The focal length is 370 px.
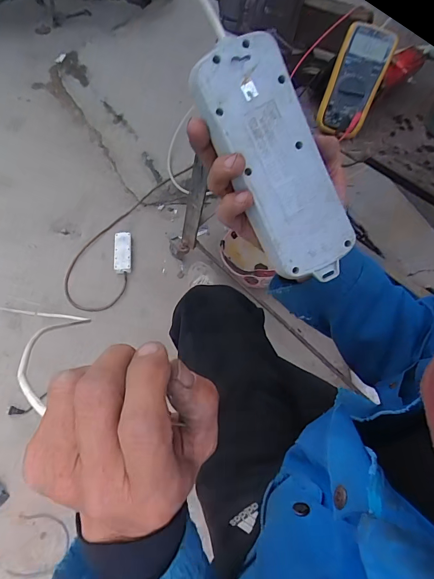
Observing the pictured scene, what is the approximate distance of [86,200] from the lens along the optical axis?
145.3 centimetres

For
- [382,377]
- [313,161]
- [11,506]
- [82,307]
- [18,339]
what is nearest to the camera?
[313,161]

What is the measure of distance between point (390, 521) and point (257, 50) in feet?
1.058

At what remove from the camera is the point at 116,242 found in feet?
4.624

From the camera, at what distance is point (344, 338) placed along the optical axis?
41.4 centimetres

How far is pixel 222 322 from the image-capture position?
62.1 cm

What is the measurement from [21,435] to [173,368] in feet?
3.863

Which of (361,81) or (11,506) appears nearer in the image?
(361,81)

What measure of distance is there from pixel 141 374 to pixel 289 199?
202 mm

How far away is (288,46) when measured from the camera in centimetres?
85.0

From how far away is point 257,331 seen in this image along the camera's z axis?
2.089 ft

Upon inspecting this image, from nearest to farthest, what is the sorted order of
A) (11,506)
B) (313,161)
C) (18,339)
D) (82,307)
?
(313,161) < (11,506) < (18,339) < (82,307)

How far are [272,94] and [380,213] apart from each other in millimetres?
1249

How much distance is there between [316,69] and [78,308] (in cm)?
102.2

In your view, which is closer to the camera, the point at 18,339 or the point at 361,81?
the point at 361,81

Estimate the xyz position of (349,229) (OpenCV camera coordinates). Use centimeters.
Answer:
(11.4, -5.1, 31.5)

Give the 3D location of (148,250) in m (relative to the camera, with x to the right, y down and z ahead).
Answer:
(-0.265, -0.151, 1.409)

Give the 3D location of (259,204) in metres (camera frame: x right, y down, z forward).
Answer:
(0.035, -0.070, 0.300)

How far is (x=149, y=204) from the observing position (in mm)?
1551

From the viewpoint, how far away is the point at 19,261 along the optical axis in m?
1.345

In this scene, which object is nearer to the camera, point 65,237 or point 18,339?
point 18,339

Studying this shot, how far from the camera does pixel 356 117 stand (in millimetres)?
690

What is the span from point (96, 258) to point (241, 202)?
1.157m
